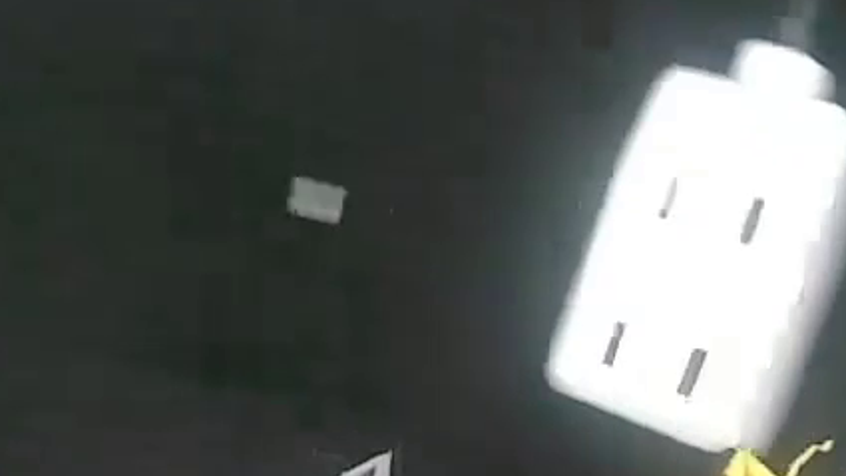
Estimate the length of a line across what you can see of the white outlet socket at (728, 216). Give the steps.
Physical size ≈ 5.5 cm
Edge pixels: (651, 429), (791, 48)
Size in the image = √((791 - 651)² + (429 - 48)²) = 406 px
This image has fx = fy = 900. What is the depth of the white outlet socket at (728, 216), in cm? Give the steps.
Depth = focal length × physical size / size in the image = 900 × 5.5 / 406 = 12.2 cm
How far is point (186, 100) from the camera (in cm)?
14.8
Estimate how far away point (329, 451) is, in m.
0.154
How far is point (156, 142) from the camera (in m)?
0.150
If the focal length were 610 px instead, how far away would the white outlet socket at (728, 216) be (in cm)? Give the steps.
Depth = focal length × physical size / size in the image = 610 × 5.5 / 406 = 8.3 cm
